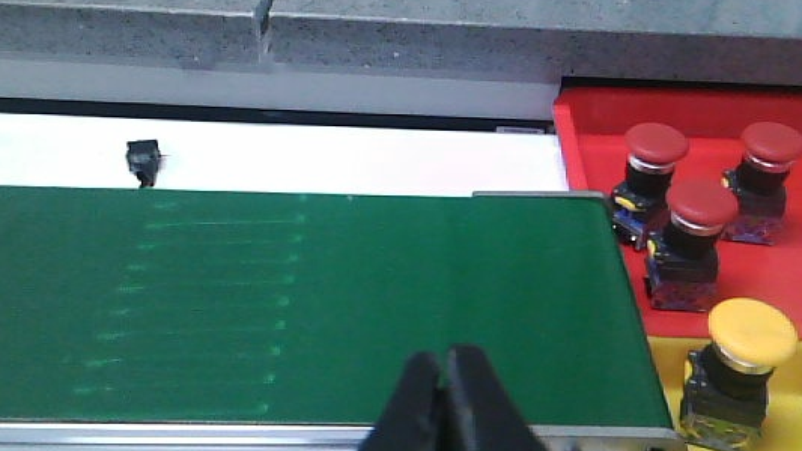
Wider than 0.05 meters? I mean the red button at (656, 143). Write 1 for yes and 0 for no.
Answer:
0
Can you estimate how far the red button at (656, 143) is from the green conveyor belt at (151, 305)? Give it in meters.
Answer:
approximately 0.294 meters
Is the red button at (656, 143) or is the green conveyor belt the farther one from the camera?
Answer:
the red button
